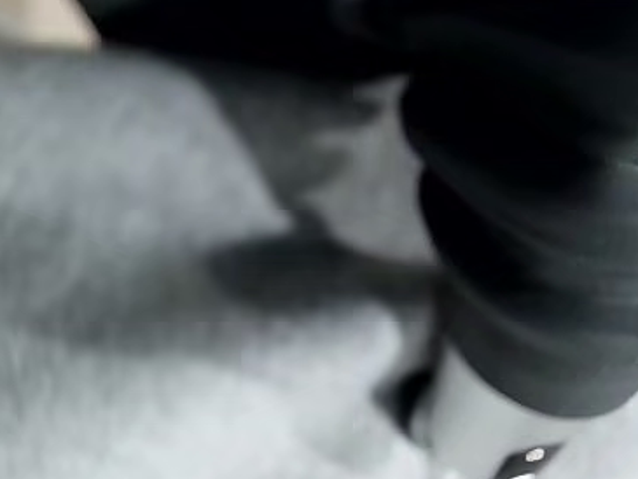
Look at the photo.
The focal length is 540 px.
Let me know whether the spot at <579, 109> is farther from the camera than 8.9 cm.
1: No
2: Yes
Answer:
1
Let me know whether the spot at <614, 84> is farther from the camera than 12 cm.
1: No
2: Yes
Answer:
1
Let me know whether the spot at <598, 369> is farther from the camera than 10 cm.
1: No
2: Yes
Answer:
1
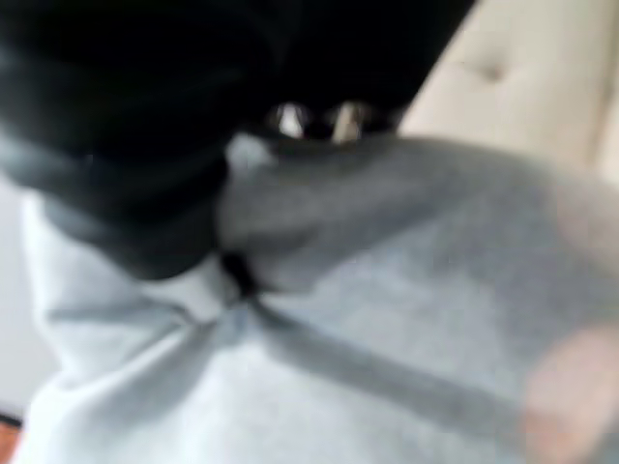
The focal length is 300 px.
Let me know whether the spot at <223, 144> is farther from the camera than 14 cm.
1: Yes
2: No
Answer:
2
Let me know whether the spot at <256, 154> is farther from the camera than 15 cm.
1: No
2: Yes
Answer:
1
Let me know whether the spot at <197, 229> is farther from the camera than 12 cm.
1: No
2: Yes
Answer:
1
